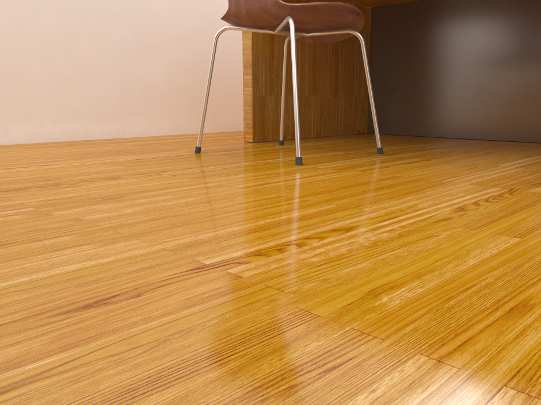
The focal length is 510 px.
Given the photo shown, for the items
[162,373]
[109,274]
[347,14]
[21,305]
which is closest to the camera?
[162,373]

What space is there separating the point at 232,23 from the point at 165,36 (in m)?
0.86

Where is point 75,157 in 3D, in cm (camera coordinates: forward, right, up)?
(142, -54, 12)

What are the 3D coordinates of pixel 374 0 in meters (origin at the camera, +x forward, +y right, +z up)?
(2.09, 0.43, 0.83)

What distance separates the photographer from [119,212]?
73 centimetres

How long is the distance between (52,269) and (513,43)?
1.87 m

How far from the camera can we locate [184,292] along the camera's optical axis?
0.43m

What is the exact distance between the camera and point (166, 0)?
219cm

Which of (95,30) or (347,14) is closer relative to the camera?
(347,14)

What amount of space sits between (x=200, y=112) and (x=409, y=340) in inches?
85.0

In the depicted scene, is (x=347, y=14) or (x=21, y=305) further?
(x=347, y=14)

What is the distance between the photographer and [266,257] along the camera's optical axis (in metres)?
0.52

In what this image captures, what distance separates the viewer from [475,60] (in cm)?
196

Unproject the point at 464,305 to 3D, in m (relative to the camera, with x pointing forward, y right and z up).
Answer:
(0.40, 0.15, -0.08)

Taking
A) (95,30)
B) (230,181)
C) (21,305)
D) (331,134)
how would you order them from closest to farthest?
1. (21,305)
2. (230,181)
3. (95,30)
4. (331,134)

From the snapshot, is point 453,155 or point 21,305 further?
point 453,155

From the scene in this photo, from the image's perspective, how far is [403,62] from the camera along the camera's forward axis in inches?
85.9

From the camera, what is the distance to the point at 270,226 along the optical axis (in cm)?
65

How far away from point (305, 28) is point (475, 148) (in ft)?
2.26

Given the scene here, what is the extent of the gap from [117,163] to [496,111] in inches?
56.2

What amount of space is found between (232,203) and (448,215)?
320 millimetres

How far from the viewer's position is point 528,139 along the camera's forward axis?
6.13 feet

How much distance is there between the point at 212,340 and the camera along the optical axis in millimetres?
343
